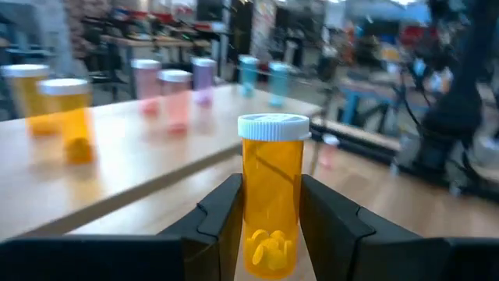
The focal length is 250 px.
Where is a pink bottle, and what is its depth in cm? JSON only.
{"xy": [175, 78], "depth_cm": 24.8}
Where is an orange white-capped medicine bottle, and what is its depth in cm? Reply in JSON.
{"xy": [274, 133], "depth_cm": 8.7}
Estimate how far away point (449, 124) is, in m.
0.477
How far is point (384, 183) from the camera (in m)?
0.493
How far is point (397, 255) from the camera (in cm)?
4.7
